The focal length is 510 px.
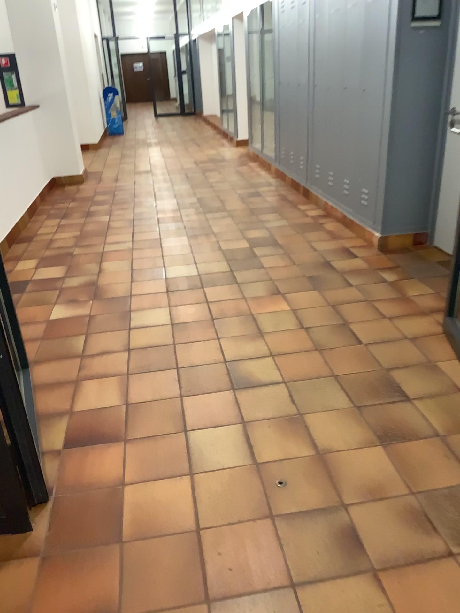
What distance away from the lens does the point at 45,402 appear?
236cm

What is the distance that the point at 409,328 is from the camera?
2.83 metres

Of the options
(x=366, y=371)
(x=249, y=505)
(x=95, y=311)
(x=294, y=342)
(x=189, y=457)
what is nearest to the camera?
(x=249, y=505)

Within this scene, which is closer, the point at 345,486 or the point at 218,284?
the point at 345,486

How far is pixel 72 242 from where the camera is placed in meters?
4.56

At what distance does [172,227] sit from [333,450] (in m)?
3.23

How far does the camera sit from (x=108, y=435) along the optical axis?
2.12 meters

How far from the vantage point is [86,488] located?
186 cm

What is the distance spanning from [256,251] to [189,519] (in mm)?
2682

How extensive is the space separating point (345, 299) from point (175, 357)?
1.19 metres

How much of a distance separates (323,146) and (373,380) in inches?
122

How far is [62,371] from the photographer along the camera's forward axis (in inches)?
103

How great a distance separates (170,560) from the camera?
1567 mm

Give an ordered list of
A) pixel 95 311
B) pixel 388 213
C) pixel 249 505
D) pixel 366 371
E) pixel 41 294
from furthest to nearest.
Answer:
pixel 388 213 → pixel 41 294 → pixel 95 311 → pixel 366 371 → pixel 249 505

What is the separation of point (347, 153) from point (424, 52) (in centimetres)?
105

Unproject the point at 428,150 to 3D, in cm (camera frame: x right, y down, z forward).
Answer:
(149, -111, 381)

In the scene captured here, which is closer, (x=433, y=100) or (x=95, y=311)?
(x=95, y=311)

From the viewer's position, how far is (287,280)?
3.55m

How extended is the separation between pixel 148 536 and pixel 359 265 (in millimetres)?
2614

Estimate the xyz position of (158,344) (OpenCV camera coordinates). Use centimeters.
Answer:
(-39, 24, 278)

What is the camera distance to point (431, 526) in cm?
163

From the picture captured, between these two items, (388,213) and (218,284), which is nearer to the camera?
(218,284)

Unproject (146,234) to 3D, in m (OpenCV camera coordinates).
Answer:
(-0.75, -0.59, 4.64)
